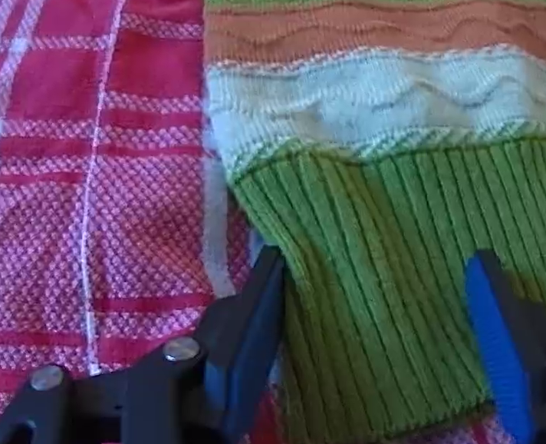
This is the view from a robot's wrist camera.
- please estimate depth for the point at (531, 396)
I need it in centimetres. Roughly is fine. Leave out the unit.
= 7
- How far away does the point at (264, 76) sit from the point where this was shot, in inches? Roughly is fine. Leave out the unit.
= 6
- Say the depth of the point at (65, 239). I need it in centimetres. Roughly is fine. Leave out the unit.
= 12
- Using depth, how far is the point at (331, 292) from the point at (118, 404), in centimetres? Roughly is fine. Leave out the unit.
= 6
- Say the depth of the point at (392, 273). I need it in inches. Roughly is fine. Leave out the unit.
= 4
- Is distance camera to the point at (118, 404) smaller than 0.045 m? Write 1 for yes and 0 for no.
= 0
